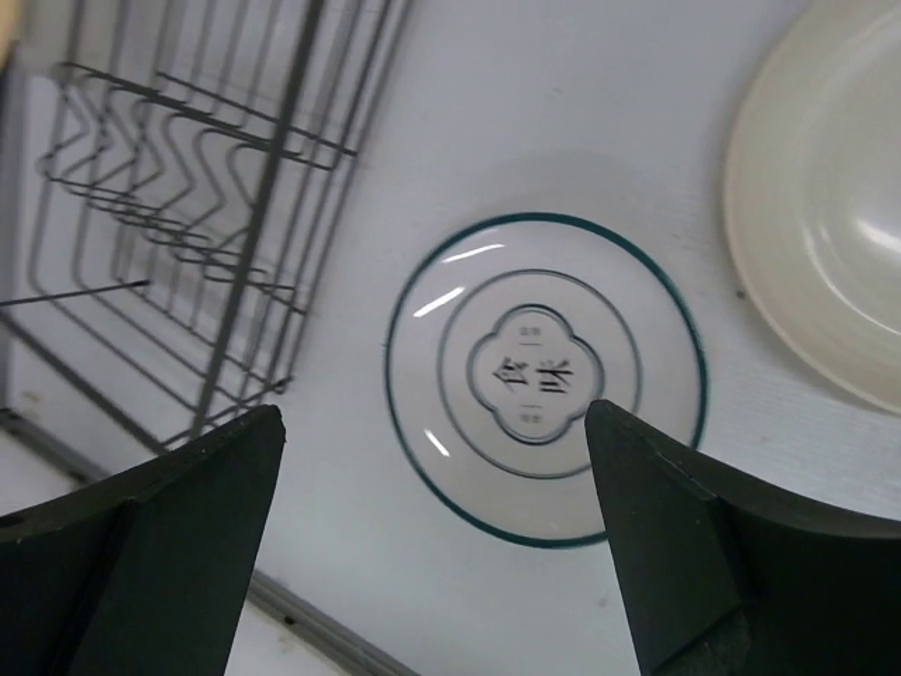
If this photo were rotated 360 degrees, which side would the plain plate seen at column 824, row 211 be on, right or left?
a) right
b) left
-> a)
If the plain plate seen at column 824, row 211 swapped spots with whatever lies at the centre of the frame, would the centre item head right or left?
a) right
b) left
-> a)
